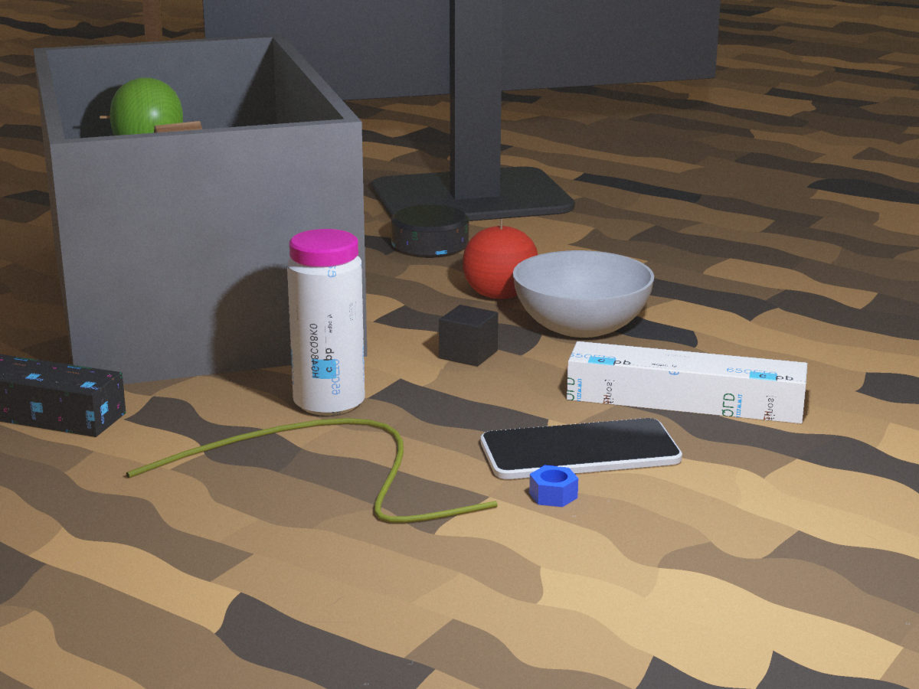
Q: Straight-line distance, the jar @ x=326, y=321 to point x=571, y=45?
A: 0.68 meters
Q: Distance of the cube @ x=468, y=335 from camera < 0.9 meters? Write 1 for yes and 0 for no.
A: 0
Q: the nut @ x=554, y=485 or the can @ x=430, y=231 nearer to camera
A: the nut
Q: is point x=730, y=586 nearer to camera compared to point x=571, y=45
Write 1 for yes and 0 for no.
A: 1
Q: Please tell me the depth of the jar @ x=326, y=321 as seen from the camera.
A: 1.24 meters
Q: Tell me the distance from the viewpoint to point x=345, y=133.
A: 1.31 meters
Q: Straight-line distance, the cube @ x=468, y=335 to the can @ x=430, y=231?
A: 0.28 meters
